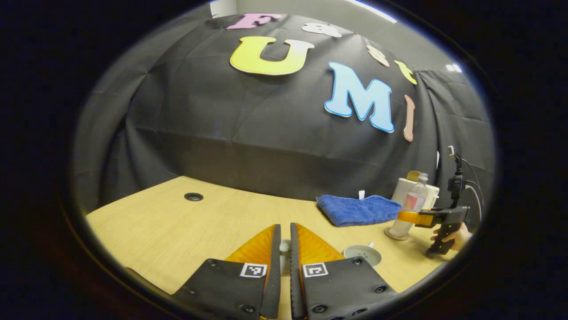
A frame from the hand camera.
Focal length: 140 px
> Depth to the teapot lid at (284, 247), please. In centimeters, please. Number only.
9.6
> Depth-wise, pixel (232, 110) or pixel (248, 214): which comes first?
pixel (248, 214)
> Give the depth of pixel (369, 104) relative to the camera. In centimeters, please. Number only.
50.9
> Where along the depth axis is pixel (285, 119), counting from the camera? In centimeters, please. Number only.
48.3
